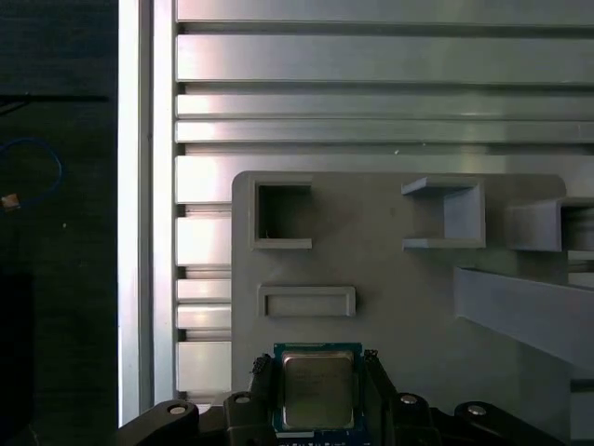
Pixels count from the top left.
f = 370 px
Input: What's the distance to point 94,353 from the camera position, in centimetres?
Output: I'd say 105.9 cm.
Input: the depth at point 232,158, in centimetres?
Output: The depth is 23.8 cm.
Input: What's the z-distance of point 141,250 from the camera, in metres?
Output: Maybe 0.234 m.
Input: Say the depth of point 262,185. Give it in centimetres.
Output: I'd say 19.5 cm.
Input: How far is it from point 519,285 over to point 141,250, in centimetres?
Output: Best guess: 21.4 cm.
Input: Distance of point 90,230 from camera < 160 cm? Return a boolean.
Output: True
